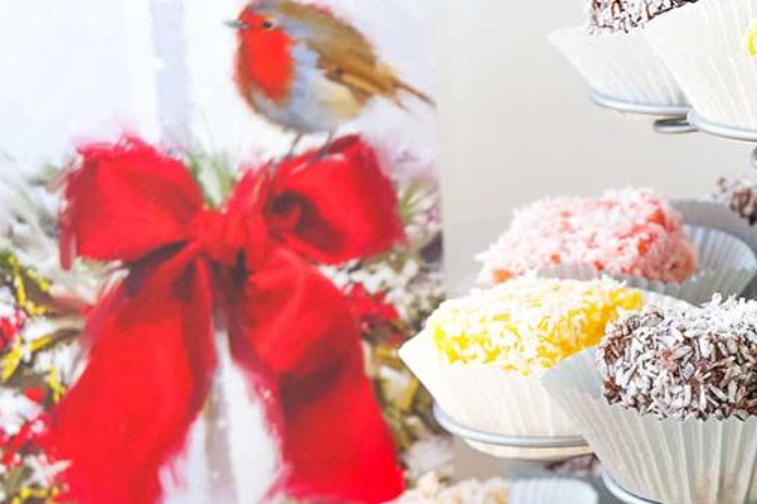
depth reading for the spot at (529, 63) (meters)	0.720
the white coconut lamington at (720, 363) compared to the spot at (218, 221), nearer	white coconut lamington at (720, 363)
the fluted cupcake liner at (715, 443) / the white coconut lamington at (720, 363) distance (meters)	0.016
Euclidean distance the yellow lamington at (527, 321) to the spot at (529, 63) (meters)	0.157
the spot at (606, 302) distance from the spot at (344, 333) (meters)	0.133
